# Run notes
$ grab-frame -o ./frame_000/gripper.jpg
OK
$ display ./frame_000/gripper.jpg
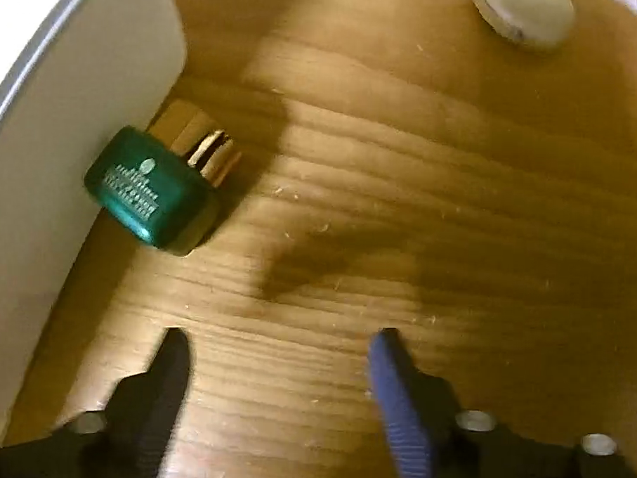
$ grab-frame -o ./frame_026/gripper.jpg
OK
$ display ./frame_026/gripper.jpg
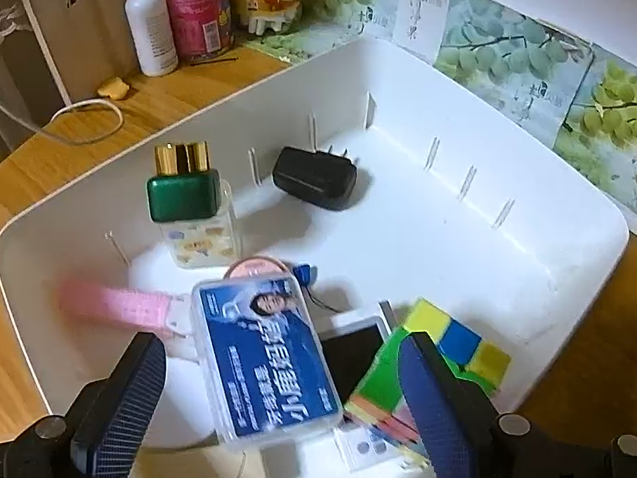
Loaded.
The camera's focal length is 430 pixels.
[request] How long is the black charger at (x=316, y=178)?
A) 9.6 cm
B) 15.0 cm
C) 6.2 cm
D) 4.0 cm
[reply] C
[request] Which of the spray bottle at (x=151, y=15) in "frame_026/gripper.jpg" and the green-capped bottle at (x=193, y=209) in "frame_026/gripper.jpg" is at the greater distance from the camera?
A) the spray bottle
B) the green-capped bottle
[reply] A
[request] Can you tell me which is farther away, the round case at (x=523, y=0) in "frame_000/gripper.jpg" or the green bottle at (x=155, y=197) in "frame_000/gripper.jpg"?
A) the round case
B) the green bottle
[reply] A
